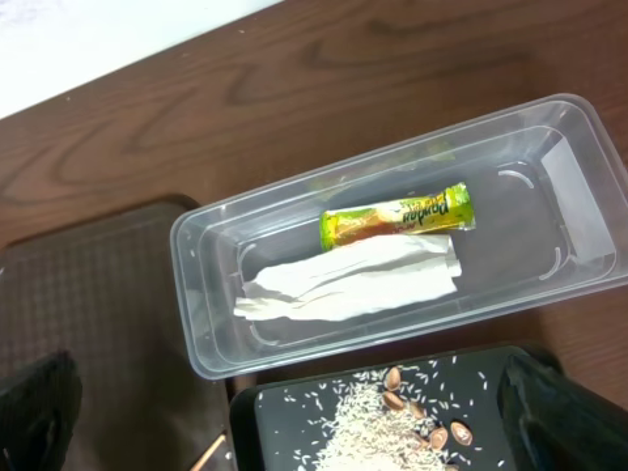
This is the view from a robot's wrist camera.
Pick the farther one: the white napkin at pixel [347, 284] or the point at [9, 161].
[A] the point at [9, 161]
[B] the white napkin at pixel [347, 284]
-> A
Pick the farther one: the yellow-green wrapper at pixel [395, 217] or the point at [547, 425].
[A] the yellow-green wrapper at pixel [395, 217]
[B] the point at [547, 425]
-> A
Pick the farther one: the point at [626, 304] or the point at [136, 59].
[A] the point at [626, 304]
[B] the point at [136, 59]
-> B
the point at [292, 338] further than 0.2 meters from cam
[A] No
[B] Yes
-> B
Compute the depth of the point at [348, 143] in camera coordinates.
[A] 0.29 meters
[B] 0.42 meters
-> B
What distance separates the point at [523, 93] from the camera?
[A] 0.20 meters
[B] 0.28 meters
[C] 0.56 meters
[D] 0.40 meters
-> D
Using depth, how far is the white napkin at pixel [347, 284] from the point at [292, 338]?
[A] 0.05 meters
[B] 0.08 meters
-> B
